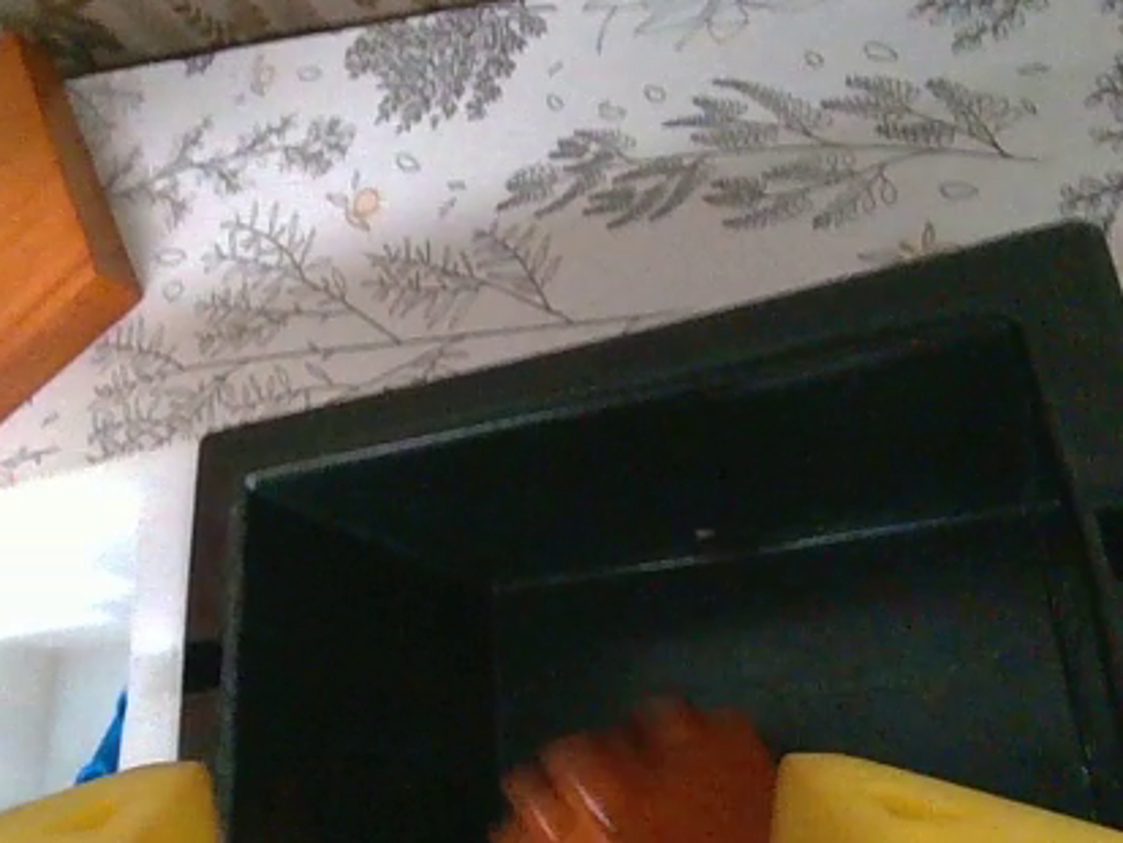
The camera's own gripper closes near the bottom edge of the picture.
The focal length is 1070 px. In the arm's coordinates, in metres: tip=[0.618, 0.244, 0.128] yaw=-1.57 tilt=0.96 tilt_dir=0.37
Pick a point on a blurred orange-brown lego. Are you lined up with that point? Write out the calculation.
Blurred orange-brown lego: pixel (640, 830)
Where the gripper would land if it went straight down: (694, 837)
Error right in the picture ≈ -0.006 m
Error up in the picture ≈ 0.001 m
Picture right, in the arm's axes = (cos(yaw), sin(yaw)) = (cos(-1.57), sin(-1.57)) = (0.001, -1.000)
Picture up, in the arm's axes = (-sin(yaw), cos(yaw)) = (1.000, 0.001)
Move = error right × picture right + error up × picture up = -0.006 × (0.001, -1.000) + 0.001 × (1.000, 0.001) = (0.001, 0.006) m
New position = tip + move = (0.618, 0.244) + (0.001, 0.006) = (0.619, 0.250) m
Distance to move = √(0.001² + 0.006²) = 0.006 m
Lined up (within 0.02 m)? 0.006 < 0.02, so yes
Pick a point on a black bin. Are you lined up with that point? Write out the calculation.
Black bin: pixel (640, 368)
Where the gripper would land if it went straight down: (694, 837)
Error right in the picture ≈ 0.009 m (measured parallel to the ground, though from here the point appears left of the landing spot)
Error up in the picture ≈ 0.051 m
Picture right, in the arm's axes = (cos(yaw), sin(yaw)) = (cos(-1.57), sin(-1.57)) = (0.001, -1.000)
Picture up, in the arm's axes = (-sin(yaw), cos(yaw)) = (1.000, 0.001)
Move = error right × picture right + error up × picture up = 0.009 × (0.001, -1.000) + 0.051 × (1.000, 0.001) = (0.051, -0.009) m
New position = tip + move = (0.618, 0.244) + (0.051, -0.009) = (0.669, 0.235) m
Distance to move = √(0.051² + (-0.009)²) = 0.052 m
Lined up (within 0.02 m)? 0.052 ≥ 0.02, so no
